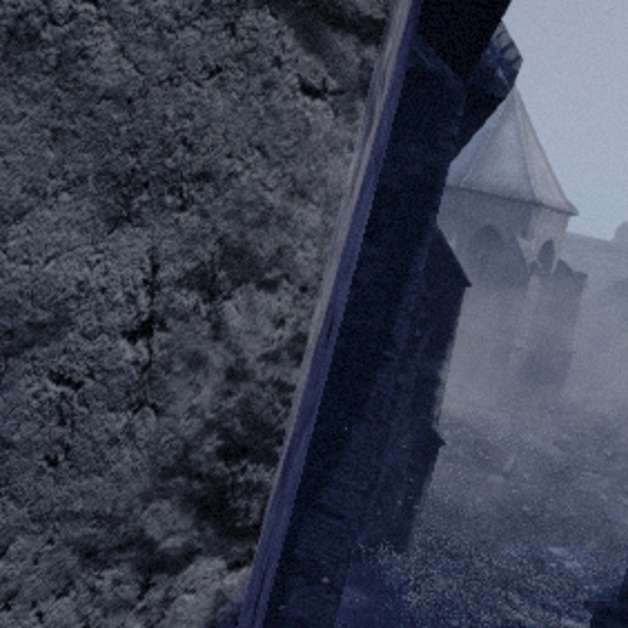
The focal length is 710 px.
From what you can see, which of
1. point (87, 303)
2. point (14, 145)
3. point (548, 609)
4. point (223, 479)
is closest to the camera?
point (14, 145)

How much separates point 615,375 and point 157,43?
47.4 m

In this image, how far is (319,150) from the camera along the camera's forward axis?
5.05ft

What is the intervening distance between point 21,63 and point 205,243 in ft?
1.64

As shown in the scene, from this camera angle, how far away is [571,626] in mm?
11353

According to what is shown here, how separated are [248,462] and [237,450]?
5 centimetres

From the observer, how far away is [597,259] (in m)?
68.1

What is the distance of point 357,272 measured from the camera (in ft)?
25.1

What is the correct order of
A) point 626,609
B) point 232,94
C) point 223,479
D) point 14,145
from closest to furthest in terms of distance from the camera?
point 14,145 → point 232,94 → point 223,479 → point 626,609

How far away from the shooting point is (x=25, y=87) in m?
1.07

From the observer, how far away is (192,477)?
5.08 feet

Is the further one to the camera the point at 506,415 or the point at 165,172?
the point at 506,415

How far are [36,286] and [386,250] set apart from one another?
6532mm

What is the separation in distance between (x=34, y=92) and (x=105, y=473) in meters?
0.74

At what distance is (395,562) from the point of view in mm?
12077

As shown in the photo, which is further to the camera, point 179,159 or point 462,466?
point 462,466

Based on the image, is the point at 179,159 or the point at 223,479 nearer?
the point at 179,159

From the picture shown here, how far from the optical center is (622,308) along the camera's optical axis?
49.5 meters

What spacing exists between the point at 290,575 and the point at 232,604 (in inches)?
265

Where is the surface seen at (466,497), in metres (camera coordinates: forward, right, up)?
(15.34, 2.88, -3.53)

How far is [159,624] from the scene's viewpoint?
1596 mm

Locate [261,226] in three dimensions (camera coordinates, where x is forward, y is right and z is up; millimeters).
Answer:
(1488, -118, 191)

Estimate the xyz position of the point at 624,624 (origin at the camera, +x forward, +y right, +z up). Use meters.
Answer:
(7.67, 2.84, -2.86)
